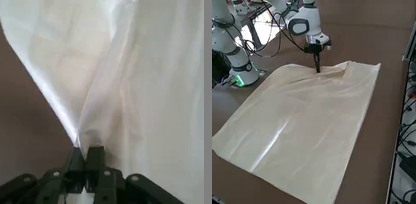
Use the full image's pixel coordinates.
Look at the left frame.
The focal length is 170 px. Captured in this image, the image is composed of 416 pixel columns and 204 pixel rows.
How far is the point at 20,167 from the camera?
20.0 cm

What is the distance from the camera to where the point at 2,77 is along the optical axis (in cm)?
18.6

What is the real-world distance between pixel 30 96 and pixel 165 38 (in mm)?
183

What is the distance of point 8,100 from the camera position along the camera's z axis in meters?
0.19

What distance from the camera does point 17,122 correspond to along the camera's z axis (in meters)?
0.19

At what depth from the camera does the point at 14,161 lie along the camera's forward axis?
0.652 ft

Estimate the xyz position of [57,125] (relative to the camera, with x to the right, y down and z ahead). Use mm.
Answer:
(-55, 29, 201)

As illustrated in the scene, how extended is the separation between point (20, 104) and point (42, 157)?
0.07 m

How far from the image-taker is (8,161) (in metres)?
0.20

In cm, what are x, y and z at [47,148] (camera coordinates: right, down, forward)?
(-6.8, 5.8, 20.3)

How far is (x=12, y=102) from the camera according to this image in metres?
0.19

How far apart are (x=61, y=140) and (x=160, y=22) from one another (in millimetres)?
194

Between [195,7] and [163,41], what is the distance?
2.38 inches

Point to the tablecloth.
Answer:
(152, 84)

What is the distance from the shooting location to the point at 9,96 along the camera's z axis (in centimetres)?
19.0
